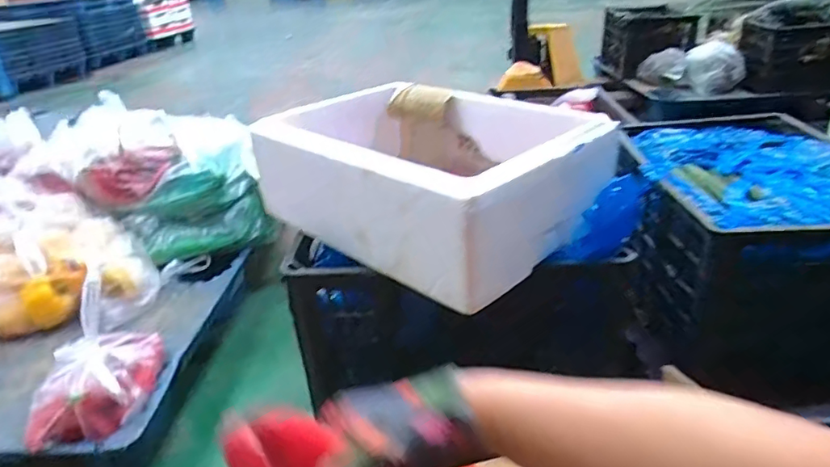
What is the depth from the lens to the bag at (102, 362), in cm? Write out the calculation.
Opposite edges: (100, 277), (26, 446)
Actual span parallel to the image plane ≈ 30.7 cm
Span in pixels = √((100 − 26)² + (446 − 277)²) = 184 px
Focal length ≈ 530 px
Depth = focal length × actual span / span in pixels = 530 × 30.7 / 184 = 88.4 cm
